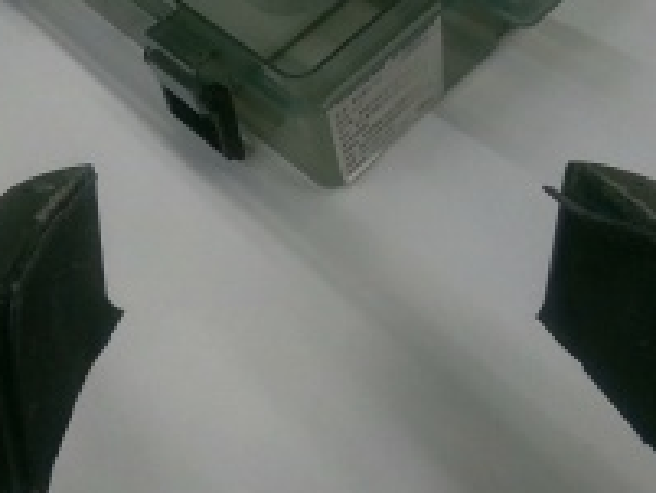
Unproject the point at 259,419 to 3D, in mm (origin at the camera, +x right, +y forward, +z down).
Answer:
(-14, 146, 35)

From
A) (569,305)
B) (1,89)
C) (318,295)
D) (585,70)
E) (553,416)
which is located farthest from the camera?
(1,89)

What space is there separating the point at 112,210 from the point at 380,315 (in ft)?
0.249

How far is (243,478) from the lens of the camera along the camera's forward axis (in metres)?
0.140

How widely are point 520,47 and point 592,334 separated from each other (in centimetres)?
11.4

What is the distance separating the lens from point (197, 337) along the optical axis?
15.8 centimetres

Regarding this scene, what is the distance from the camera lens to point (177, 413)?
15.0 centimetres

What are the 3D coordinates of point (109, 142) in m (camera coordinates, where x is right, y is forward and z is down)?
(-0.061, 0.194, -0.029)

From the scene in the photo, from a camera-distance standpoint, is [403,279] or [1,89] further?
[1,89]

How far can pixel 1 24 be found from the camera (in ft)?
0.756

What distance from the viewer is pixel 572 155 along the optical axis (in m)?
0.168

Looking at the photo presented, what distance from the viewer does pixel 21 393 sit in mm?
71

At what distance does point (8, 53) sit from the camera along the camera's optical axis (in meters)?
0.222

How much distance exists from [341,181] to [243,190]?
1.02 inches

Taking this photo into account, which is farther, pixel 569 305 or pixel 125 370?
pixel 125 370

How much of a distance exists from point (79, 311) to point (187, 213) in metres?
0.089

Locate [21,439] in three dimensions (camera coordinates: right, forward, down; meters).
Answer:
(-0.032, 0.072, 0.020)

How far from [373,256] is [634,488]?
0.068 meters

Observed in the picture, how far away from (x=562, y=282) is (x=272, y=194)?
0.297 feet

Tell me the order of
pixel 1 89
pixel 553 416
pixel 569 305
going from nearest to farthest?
pixel 569 305, pixel 553 416, pixel 1 89

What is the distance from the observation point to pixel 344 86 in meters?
0.142

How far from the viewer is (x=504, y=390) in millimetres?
142

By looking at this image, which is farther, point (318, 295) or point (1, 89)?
point (1, 89)
